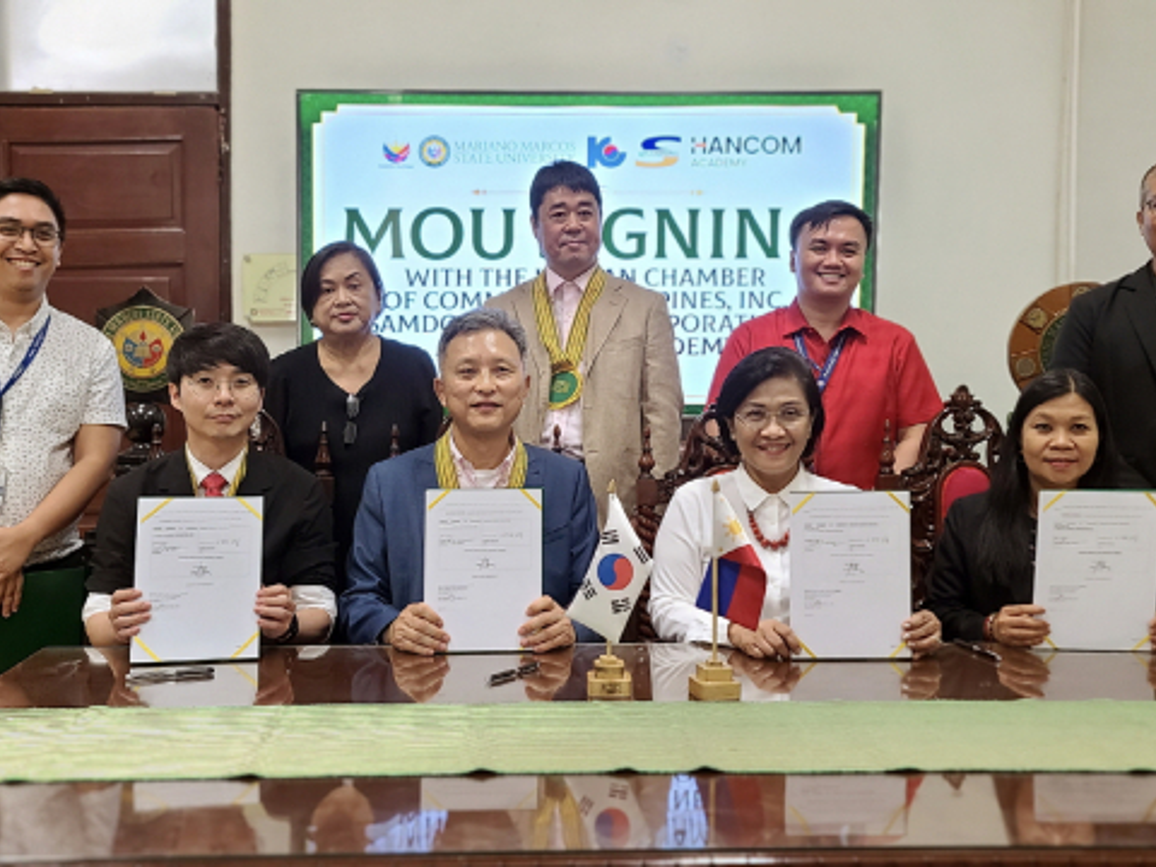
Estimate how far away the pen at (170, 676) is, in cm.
188.5
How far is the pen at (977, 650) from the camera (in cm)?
213.5
